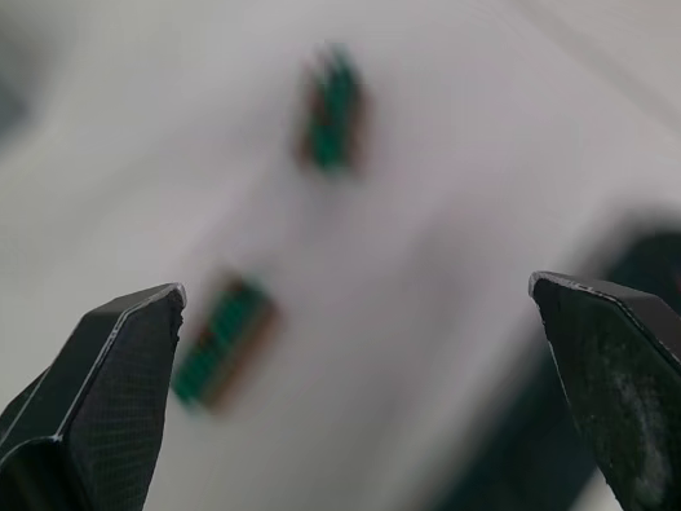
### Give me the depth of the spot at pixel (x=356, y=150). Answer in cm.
19.0 cm

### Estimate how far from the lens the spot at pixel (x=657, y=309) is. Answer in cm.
7.6 cm

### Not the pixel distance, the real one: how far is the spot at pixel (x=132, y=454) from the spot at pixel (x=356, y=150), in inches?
5.5 in

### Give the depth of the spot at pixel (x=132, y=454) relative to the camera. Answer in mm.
73 mm

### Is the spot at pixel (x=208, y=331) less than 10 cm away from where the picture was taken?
no

